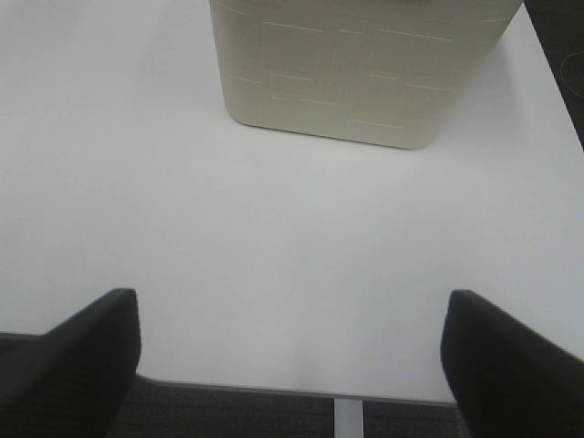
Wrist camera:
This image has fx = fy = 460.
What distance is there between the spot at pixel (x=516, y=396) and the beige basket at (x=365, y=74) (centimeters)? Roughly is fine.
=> Approximately 32 centimeters.
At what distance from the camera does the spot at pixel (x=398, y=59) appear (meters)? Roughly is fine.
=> 0.36 meters.
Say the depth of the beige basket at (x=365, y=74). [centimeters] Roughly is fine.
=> 38 centimeters.
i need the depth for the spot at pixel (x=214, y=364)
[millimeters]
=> It's about 337 millimeters away.
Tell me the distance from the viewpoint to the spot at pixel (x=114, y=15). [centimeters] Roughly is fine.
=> About 54 centimeters from the camera.
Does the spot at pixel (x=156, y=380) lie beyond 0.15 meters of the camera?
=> Yes.
